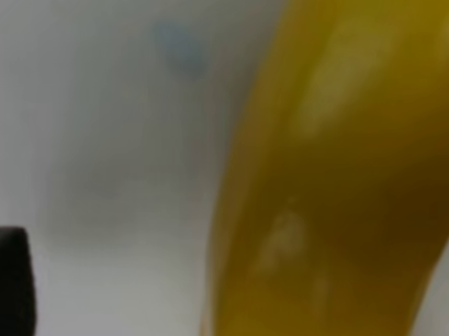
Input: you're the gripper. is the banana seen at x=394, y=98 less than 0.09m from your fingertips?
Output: Yes.
